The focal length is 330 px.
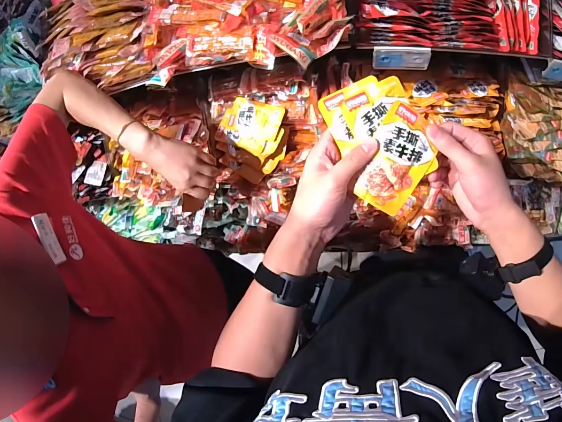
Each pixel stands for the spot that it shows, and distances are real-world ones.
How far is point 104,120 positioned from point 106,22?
0.167m

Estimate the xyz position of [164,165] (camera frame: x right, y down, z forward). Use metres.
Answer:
(-0.185, -0.071, 0.496)

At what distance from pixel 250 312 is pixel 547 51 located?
55.4 centimetres

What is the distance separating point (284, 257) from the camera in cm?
35.3

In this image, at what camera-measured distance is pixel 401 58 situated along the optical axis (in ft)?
1.330

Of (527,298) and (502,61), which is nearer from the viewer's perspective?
(527,298)

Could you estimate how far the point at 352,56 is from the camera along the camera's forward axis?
0.554 metres

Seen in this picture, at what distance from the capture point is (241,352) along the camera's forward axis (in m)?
0.353

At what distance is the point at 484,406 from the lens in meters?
0.176

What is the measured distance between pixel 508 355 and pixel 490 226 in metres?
0.144

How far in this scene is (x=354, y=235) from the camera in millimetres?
831

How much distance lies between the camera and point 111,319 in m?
0.433

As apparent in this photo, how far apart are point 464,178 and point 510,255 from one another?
106 millimetres

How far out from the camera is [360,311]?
35.5cm

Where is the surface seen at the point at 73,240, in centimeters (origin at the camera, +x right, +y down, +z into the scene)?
(-31.4, 4.0, 41.9)

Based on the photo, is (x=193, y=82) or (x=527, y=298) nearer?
(x=527, y=298)

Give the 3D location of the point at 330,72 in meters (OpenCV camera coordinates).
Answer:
(0.082, -0.250, 0.553)

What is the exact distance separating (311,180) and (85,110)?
0.399m

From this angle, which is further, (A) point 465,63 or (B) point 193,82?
(B) point 193,82

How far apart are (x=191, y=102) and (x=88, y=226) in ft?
1.088

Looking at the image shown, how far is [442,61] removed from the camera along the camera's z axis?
53.4 centimetres
